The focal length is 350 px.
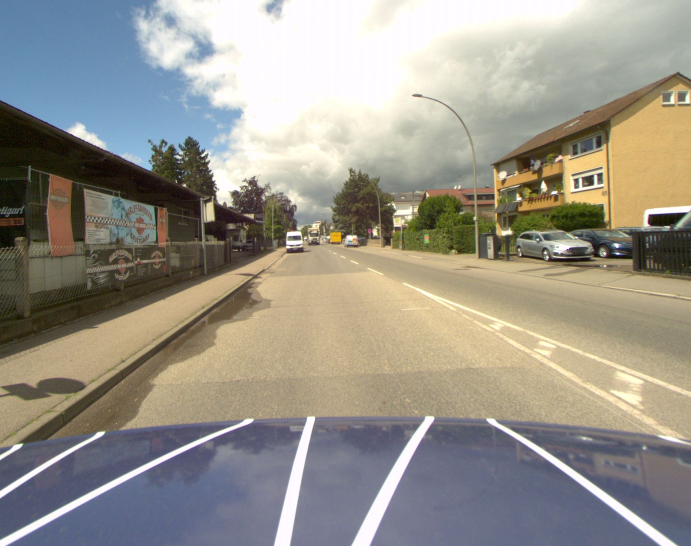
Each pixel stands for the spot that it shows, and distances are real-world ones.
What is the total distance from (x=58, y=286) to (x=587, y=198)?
3385 centimetres

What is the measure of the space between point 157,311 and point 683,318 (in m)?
10.7

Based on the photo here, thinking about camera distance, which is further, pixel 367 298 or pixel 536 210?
pixel 536 210

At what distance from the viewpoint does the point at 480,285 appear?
11.8m

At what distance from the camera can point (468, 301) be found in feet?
29.1

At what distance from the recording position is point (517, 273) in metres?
15.1

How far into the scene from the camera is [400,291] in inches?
421

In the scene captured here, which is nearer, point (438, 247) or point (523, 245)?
point (523, 245)

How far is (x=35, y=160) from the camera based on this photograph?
11.2 metres

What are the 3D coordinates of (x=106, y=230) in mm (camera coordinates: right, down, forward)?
(-6592, -1151, 8941)

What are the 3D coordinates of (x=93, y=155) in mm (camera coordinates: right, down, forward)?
(-7212, -3317, 9069)

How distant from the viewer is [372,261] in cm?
2259

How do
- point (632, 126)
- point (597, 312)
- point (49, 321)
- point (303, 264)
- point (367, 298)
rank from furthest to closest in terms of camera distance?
point (632, 126) → point (303, 264) → point (367, 298) → point (597, 312) → point (49, 321)

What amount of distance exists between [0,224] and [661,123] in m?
37.0

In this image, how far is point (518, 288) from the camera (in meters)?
11.2

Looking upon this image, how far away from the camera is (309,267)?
20.2m

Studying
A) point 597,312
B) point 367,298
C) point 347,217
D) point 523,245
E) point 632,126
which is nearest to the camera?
point 597,312

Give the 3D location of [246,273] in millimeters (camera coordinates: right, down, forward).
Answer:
(-5005, -19, 17101)

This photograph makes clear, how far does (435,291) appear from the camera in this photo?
10.6 meters

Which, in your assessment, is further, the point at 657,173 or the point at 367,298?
the point at 657,173

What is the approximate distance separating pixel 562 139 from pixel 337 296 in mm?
29239

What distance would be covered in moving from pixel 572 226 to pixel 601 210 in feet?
22.5

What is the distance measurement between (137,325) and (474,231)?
77.8ft
